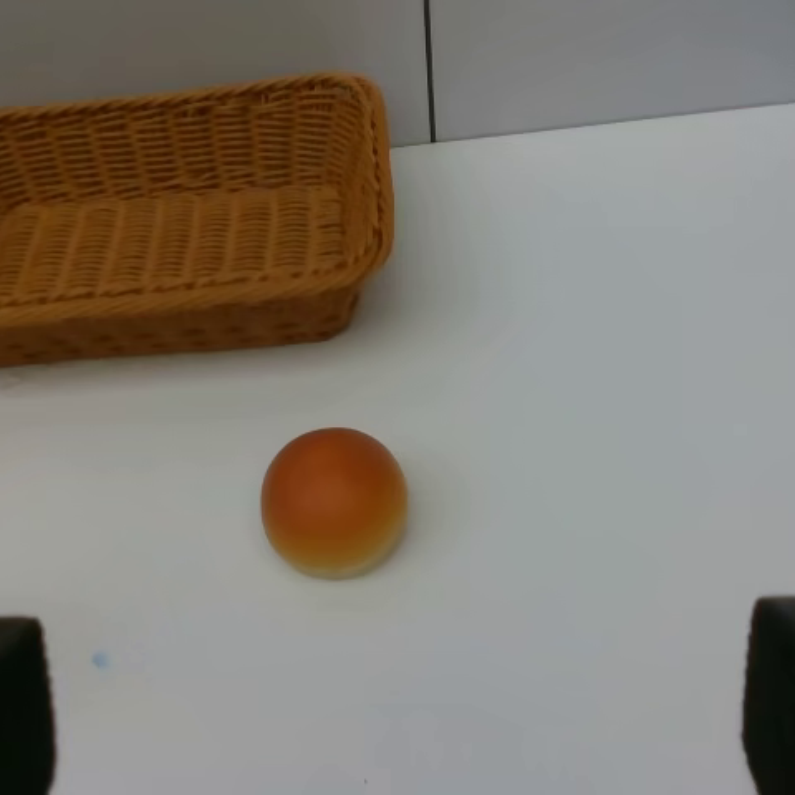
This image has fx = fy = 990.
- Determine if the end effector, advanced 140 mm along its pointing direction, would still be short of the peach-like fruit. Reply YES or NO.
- YES.
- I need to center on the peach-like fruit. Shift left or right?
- Left.
